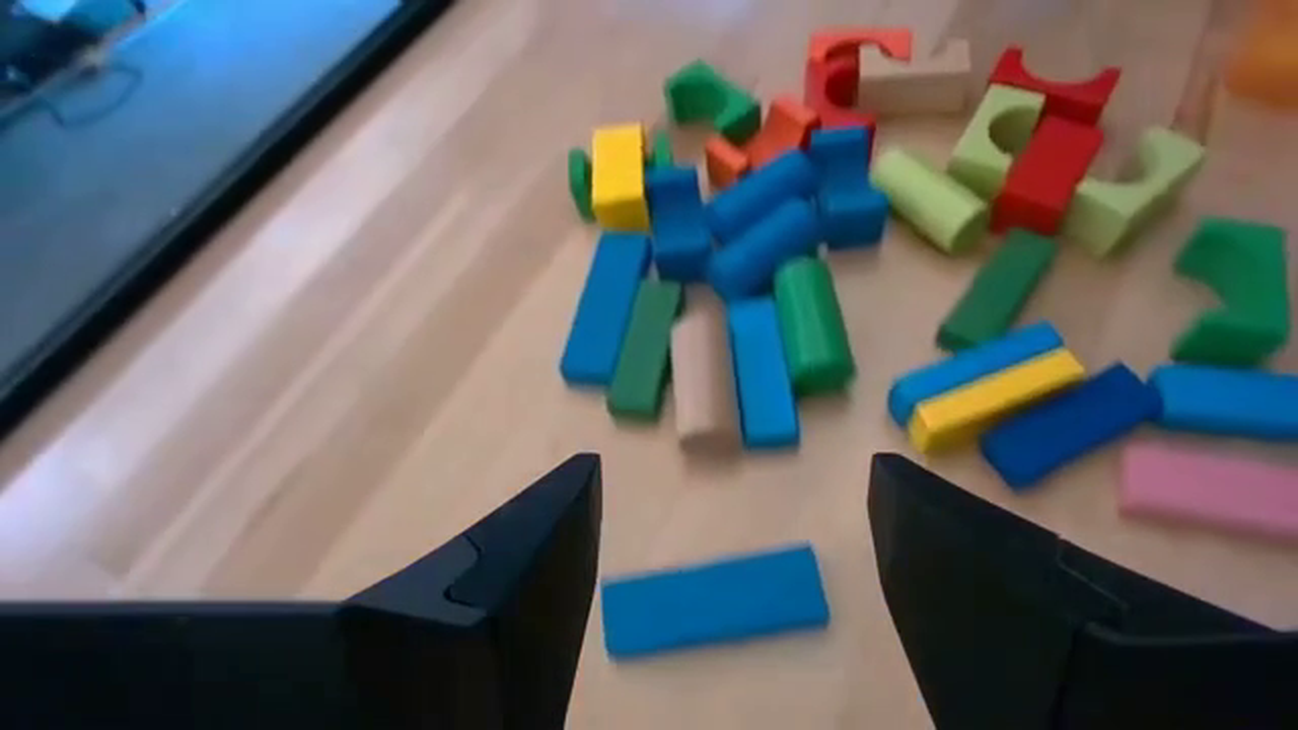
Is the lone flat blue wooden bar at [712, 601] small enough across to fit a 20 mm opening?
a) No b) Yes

a

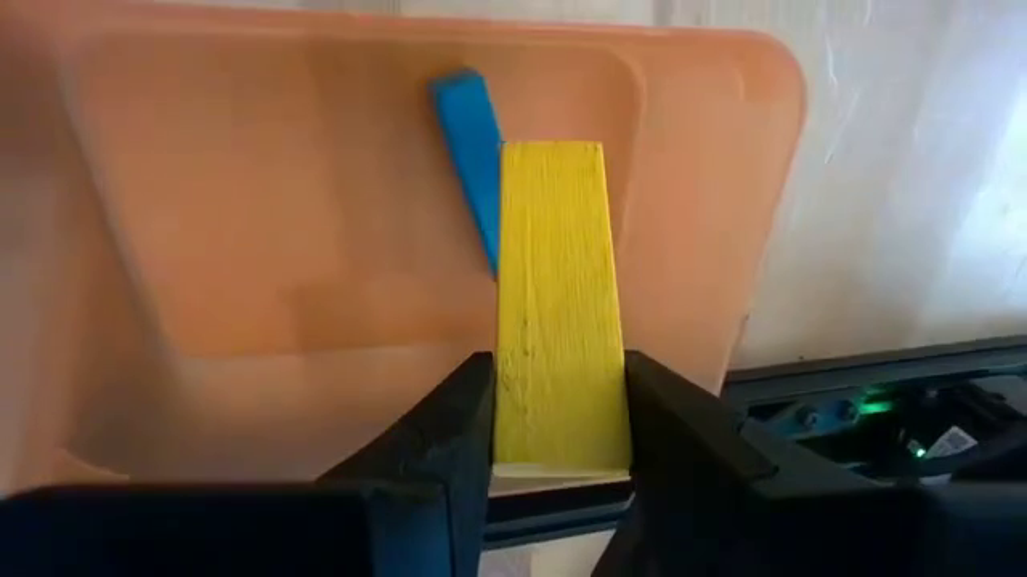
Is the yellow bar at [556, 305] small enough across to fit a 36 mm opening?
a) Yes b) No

a

